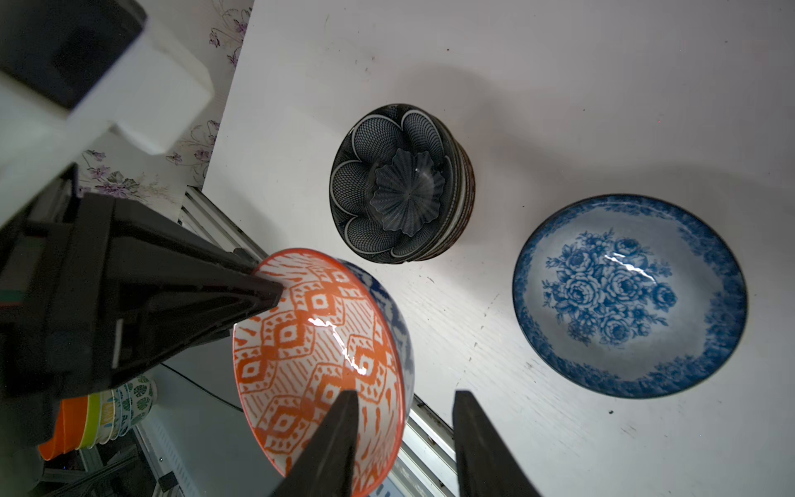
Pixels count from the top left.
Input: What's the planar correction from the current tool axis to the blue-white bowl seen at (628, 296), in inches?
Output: right: 6.8 in; down: 1.5 in
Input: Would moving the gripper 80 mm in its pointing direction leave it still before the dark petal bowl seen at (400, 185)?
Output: yes
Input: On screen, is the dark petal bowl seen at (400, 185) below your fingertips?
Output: no
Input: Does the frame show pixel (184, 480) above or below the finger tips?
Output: below
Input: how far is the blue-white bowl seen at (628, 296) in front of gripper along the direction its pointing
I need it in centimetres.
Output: 11.4 cm
